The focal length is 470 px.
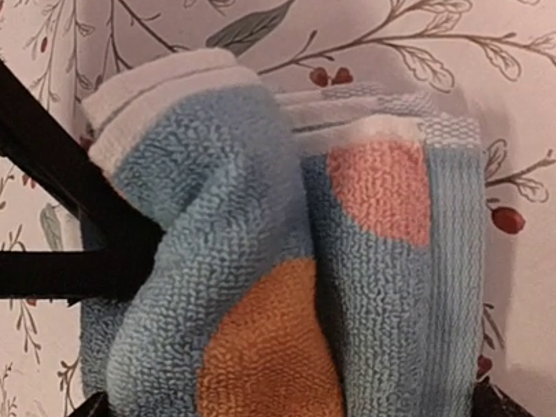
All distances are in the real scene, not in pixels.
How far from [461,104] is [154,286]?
0.080 m

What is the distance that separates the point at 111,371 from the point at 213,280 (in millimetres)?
27

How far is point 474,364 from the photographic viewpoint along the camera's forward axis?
3.62 inches

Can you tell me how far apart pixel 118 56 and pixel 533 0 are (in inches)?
5.64

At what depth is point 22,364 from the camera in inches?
7.15

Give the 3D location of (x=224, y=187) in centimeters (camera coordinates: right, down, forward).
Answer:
(-0.9, -0.4, 8.0)

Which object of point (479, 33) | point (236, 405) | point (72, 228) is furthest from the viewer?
point (72, 228)

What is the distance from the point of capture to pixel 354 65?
0.392ft

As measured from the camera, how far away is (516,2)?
99 mm

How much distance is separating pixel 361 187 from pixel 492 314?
46mm

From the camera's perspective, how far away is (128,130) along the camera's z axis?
8.4cm

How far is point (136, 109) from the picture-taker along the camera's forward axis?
0.277ft

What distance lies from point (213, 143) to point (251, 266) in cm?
2.3

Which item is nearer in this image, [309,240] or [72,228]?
[309,240]

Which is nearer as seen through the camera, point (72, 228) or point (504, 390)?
point (504, 390)

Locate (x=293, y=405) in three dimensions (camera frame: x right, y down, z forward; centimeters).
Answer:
(0.3, 3.7, 8.2)

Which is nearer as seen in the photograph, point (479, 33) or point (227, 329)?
point (227, 329)

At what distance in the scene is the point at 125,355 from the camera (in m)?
0.078

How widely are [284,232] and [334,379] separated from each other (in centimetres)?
3.0

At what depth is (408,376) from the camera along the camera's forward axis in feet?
0.275

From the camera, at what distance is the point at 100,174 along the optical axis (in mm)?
102

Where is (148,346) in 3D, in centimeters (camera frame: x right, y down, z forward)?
(-2.2, 2.4, 7.7)

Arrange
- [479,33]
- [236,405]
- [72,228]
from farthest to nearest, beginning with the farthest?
1. [72,228]
2. [479,33]
3. [236,405]
